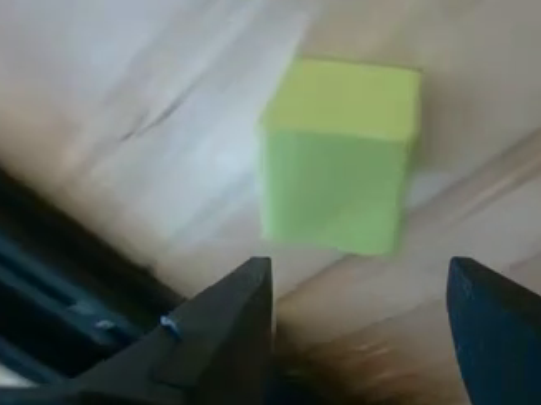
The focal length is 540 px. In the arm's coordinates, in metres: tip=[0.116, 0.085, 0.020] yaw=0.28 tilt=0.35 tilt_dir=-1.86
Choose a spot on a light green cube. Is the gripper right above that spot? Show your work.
Light green cube: at (341, 156)
Spot straight below the gripper: (379, 227)
Error right in the image ≈ -0.009 m
Error up in the image ≈ 0.019 m
Image right, in the arm's axes = (cos(yaw), sin(yaw)) = (cos(0.28), sin(0.28)) = (0.961, 0.276)
Image up, in the arm's axes = (-sin(yaw), cos(yaw)) = (-0.276, 0.961)
Move = error right × image right + error up × image up = -0.009 × (0.961, 0.276) + 0.019 × (-0.276, 0.961) = (-0.014, 0.016) m
New position = tip + move = (0.116, 0.085) + (-0.014, 0.016) = (0.102, 0.101) m
Distance to move = √((-0.014)² + 0.016²) = 0.021 m
Lined up (within 0.02 m)? 0.021 ≥ 0.02, so no
